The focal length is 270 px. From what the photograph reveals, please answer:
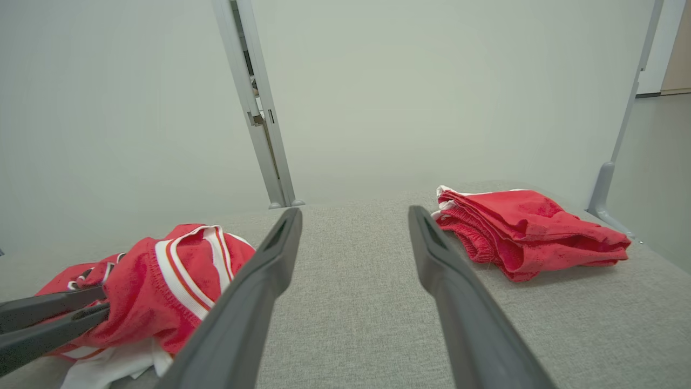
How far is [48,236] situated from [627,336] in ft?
4.365

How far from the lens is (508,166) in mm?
770

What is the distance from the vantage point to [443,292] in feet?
0.245

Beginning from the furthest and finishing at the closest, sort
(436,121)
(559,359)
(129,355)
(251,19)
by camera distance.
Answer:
(436,121) > (251,19) > (129,355) > (559,359)

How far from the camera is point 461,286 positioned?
0.071m

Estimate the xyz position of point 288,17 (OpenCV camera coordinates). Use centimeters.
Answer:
(-13.0, -40.1, 59.6)

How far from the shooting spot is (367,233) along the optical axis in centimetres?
35.9

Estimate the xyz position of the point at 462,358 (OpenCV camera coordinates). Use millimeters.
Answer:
(27, 38, 61)

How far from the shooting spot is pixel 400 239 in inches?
13.36

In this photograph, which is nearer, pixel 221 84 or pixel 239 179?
pixel 221 84

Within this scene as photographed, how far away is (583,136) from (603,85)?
14.0 cm

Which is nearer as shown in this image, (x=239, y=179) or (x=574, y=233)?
(x=574, y=233)

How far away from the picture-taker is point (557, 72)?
26.28 inches

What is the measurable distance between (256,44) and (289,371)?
2.162 feet

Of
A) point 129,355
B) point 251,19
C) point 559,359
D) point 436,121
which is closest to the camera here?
point 559,359

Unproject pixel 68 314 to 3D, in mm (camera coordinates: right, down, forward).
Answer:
(-203, 89, 183)

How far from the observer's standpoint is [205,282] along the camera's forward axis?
0.226 metres

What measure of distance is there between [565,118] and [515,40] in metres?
0.267

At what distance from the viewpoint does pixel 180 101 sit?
660mm

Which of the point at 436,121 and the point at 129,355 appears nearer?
the point at 129,355

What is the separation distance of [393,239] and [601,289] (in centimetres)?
20.7

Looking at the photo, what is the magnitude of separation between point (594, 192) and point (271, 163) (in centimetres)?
100.2

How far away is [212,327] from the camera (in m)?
0.062
